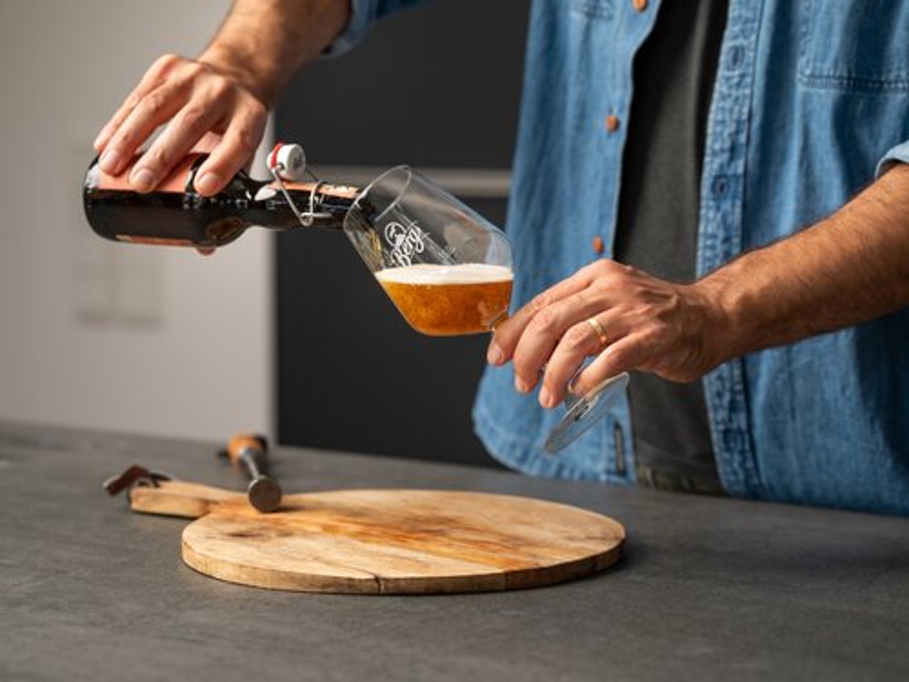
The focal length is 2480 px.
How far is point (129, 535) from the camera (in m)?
1.653
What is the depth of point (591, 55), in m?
1.992
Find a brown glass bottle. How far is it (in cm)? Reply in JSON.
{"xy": [202, 213], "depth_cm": 170.9}
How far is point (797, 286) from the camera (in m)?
1.630
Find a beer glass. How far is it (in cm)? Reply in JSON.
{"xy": [449, 271], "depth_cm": 154.5}
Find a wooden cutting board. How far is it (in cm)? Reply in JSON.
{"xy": [386, 539], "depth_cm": 159.6}
